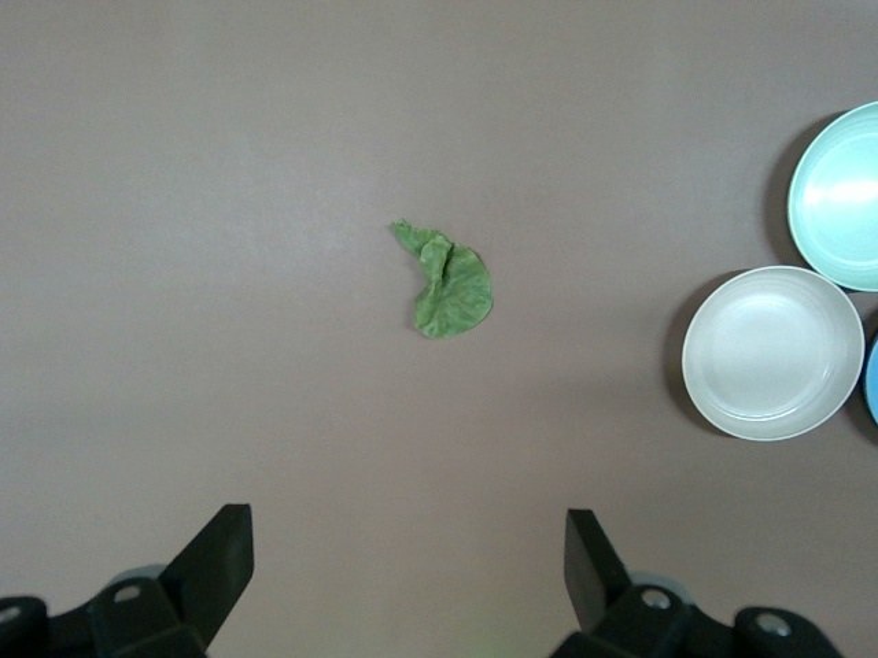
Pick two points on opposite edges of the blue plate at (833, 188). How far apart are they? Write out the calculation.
Actual size ≈ 16.4 cm
Opposite edges: (832, 124), (832, 280)
Size in the image = 280 - 124 = 156 px
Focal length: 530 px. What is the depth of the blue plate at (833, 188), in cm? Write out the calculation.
Depth = focal length · actual size / size in the image = 530 · 16.4 / 156 = 55.7 cm
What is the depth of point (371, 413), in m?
0.64
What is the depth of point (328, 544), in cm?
66.7
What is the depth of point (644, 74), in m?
0.57
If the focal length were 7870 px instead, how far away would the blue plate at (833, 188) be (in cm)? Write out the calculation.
Depth = focal length · actual size / size in the image = 7870 · 16.4 / 156 = 827.4 cm
